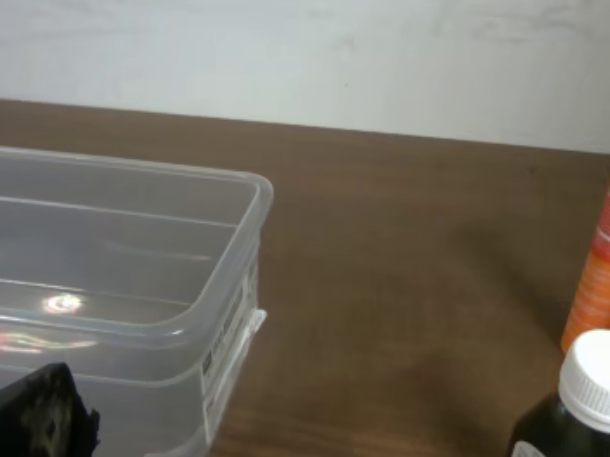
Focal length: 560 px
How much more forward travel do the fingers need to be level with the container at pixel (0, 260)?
Close to 9.2 inches.
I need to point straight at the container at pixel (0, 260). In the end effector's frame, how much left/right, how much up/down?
It's 8.9 inches left and 4.7 inches down in the gripper's frame.
